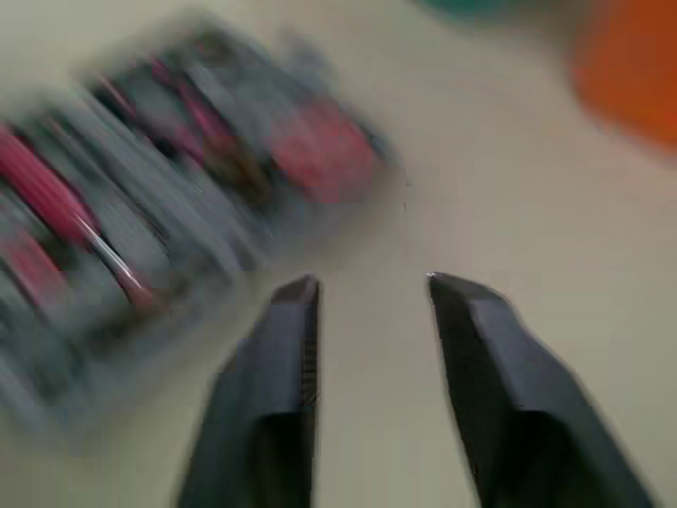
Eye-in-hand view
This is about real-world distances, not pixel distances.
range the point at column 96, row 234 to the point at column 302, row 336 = 21 cm
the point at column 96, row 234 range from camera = 23 cm
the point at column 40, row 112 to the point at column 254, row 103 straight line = 14 cm
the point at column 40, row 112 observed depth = 27 cm
